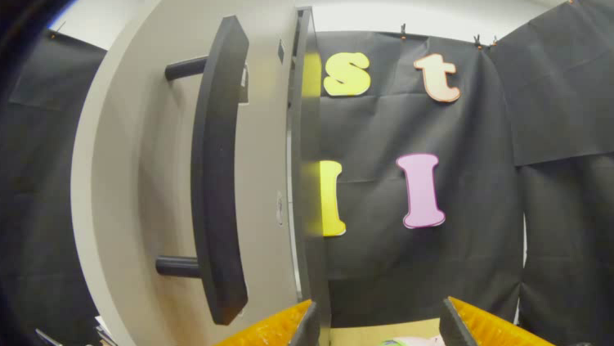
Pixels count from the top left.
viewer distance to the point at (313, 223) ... 0.524 metres
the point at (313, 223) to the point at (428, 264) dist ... 0.617 metres
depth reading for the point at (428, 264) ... 0.857 metres
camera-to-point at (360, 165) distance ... 0.968 metres
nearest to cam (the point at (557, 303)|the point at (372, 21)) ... The point at (557, 303)
